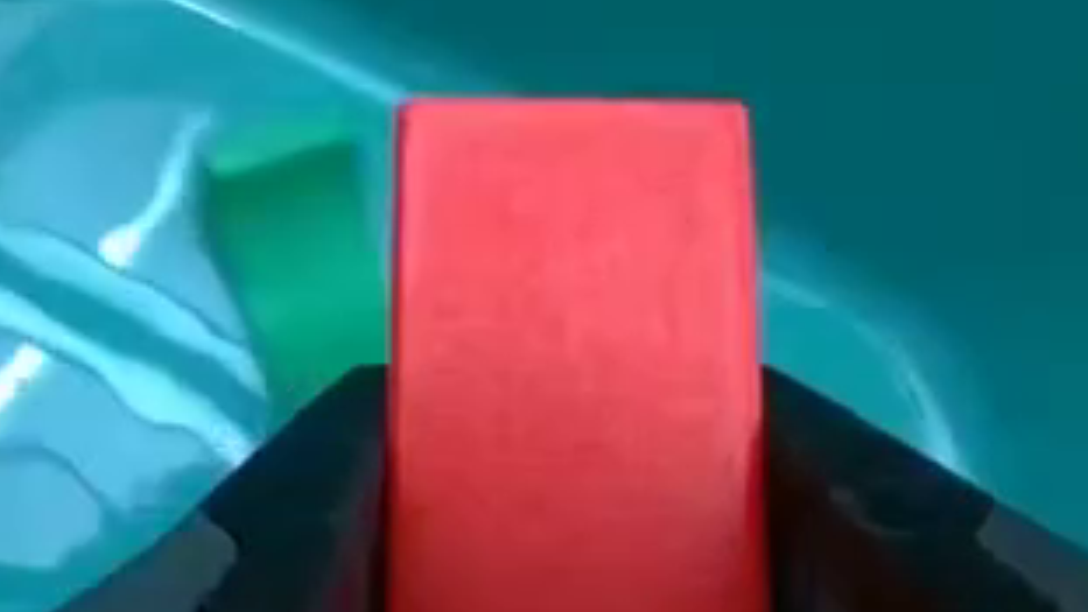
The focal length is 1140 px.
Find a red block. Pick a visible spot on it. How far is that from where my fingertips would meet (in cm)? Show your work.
Where the fingertips would meet: at (551, 409), depth ≈ 10.9 cm
Red block: at (578, 512), depth ≈ 8.7 cm
Forward = object depth − fingertip depth = 8.7 − 10.9 = -2.2 cm
Right of the fingertips ≈ 0.0 cm
Down from the fingertips ≈ 0.4 cm
Straight-line distance = √(forward² + right² + down²) = √((-2.2)² + 0.0² + 0.4²) = 2.2 cm
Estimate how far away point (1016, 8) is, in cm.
17.7
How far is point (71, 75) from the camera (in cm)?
23.4
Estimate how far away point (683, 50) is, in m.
0.219
